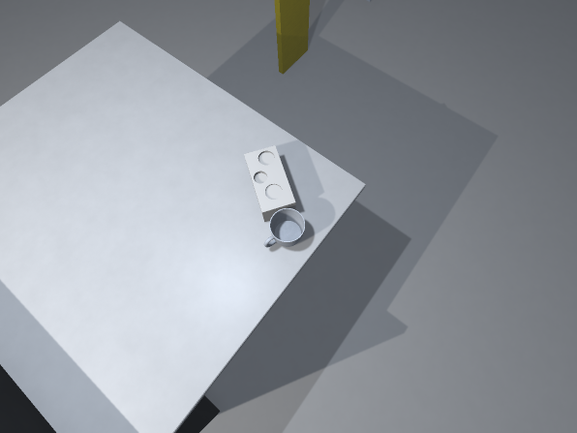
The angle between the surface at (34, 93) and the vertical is 90°.
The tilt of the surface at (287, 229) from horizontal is 0°.
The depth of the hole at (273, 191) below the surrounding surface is 0.5 centimeters.
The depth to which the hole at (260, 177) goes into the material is 1.1 centimeters.
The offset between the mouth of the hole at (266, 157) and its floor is 0.8 centimeters.
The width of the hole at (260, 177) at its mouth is 3.6 centimeters.
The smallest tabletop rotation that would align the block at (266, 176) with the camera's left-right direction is 72°.
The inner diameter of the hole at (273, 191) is 4.4 centimeters.
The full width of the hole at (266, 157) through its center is 4.4 centimeters.
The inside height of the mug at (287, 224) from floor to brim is 7.0 centimeters.
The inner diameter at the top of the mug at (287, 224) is 8.4 centimeters.
